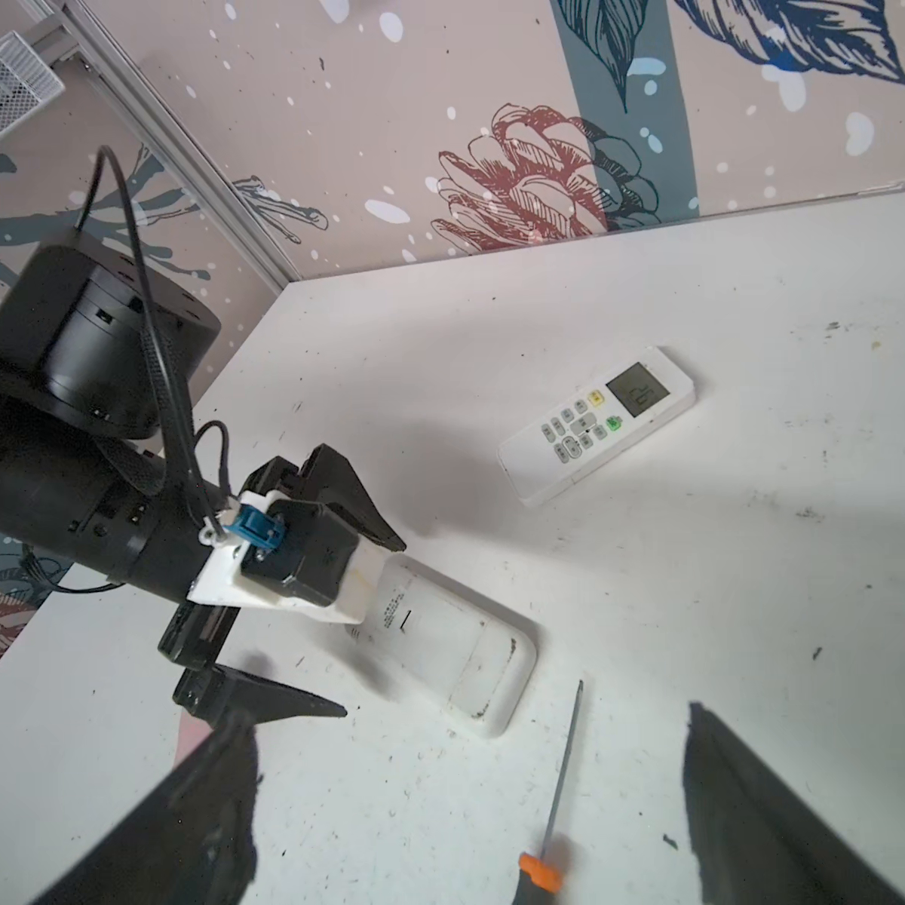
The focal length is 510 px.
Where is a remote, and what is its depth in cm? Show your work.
Location: (642, 391)
Edge pixels: (511, 482), (677, 368)
Size in the image = sqrt((677 - 511)^2 + (482 - 368)^2) = 201 px
Actual size ≈ 12.9 cm
Depth = focal length * actual size / size in the image = 510 * 12.9 / 201 = 32.7 cm
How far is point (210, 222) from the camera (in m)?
0.751
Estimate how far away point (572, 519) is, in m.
0.324
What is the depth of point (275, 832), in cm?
29.9
